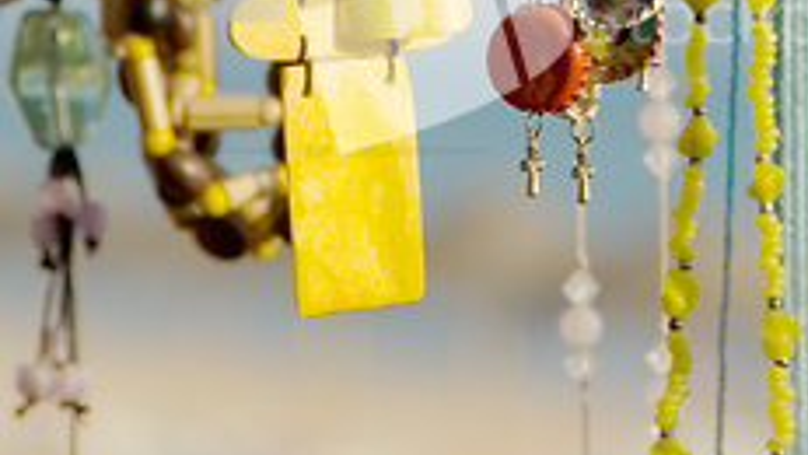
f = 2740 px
the strand of beads at (687,246) camera range:
44.6 centimeters
the square yellow pendant at (355,187) z distance from camera:
41.2 centimeters
est. distance the strand of beads at (687,246) to the square yellow pendant at (355,187):
6.3 centimeters
farther of the point at (110,61) and the point at (390,138):
The point at (110,61)
the point at (491,61) camera range:
41.5 centimeters
the point at (173,36) depth:
51.7 centimeters
the point at (173,36) distance from the point at (110,61):
1.4 centimeters
